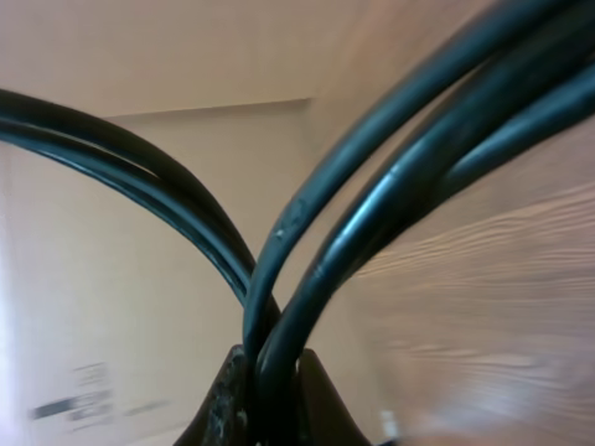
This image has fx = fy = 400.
Report the depth value at point x=465, y=284. roughly 53.7 centimeters
How far does the camera sit from point x=578, y=144? roughly 35.3 centimeters
What's the spatial distance between point x=445, y=309 and point x=465, y=284? roughly 7.0 centimeters
